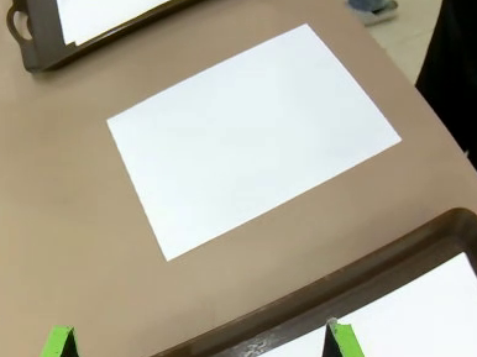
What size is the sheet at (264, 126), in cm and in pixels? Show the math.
Physical size ≈ 29.5 cm
Edges: (136, 191), (355, 81)
Size in pixels = √((355 − 136)² + (191 − 81)²) = 245 px
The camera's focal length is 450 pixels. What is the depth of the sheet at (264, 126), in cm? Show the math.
Distance = focal length × physical size / size in pixels = 450 × 29.5 / 245 = 54.2 cm
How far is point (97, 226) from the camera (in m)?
0.503
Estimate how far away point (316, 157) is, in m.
0.481
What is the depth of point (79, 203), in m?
0.520
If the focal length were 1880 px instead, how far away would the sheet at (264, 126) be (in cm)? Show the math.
Distance = focal length × physical size / size in pixels = 1880 × 29.5 / 245 = 226.4 cm
